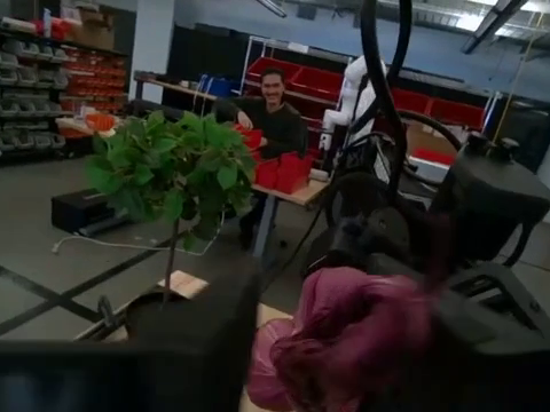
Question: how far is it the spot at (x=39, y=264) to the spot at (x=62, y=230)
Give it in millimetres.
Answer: 536 millimetres.

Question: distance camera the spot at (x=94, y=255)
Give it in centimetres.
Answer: 261.6 centimetres.

